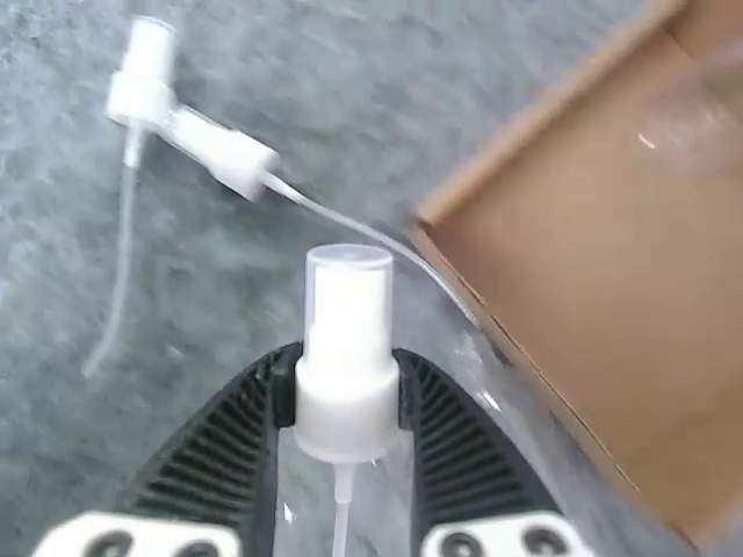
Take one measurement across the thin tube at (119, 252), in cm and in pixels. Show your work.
Actual size ~ 8.8 cm
Edges: (95, 373), (136, 175)
Apparent size = sqrt((136 - 95)**2 + (373 - 175)**2) = 202 px
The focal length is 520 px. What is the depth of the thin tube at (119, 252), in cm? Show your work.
Distance = focal length * actual size / apparent size = 520 * 8.8 / 202 = 22.7 cm
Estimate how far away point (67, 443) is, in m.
0.227
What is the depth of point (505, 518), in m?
0.081
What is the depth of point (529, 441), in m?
0.238
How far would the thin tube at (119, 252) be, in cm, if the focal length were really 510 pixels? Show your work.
Distance = focal length * actual size / apparent size = 510 * 8.8 / 202 = 22.2 cm
